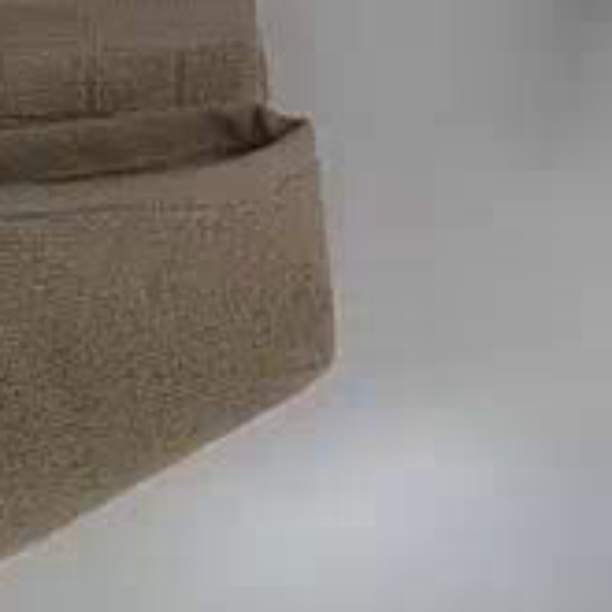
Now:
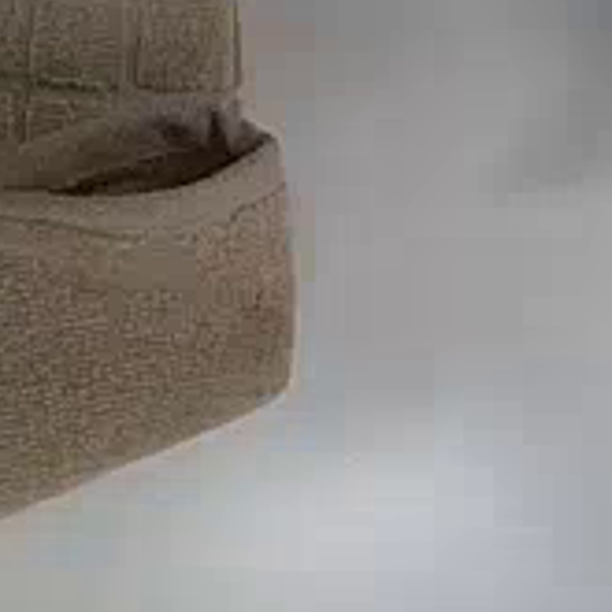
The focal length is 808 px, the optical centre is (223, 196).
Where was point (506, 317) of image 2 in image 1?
[511, 296]
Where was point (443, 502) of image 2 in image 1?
[469, 471]
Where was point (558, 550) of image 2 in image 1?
[572, 506]
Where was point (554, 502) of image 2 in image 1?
[566, 462]
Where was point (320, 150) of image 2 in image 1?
[341, 159]
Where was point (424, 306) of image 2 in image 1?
[440, 293]
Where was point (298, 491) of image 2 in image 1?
[342, 473]
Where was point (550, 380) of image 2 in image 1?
[554, 350]
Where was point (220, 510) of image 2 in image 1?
[275, 497]
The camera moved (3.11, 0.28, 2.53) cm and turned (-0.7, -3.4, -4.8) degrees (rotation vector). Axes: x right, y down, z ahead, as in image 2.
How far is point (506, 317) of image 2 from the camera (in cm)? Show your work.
Match in image 1: (511, 296)
Lens distortion: small
Corrected for the turn = (511, 296) rotated by (0.7, 3.4, 4.8) degrees = (556, 314)
Shift in x = 556 - 506 = 50 px
Pixels from centre = 556 - 223 = 333 px
Depth = (focal length · move right - pixels from centre · move ahead) / shift = (808 · 3.11 - 333 · 2.53) / 50 = (2512.88 - 842.49) / 50 = 1670.39 / 50 = 33.4 cm
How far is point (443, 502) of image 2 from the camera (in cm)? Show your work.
Match in image 1: (469, 471)
Lens distortion: small
Corrected for the turn = (469, 471) rotated by (0.7, 3.4, 4.8) degrees = (497, 487)
Shift in x = 497 - 443 = 54 px
Pixels from centre = 497 - 223 = 274 px
Depth = (focal length · move right - pixels from centre · move ahead) / shift = (808 · 3.11 - 274 · 2.53) / 54 = (2512.88 - 693.22) / 54 = 1819.66 / 54 = 33.7 cm
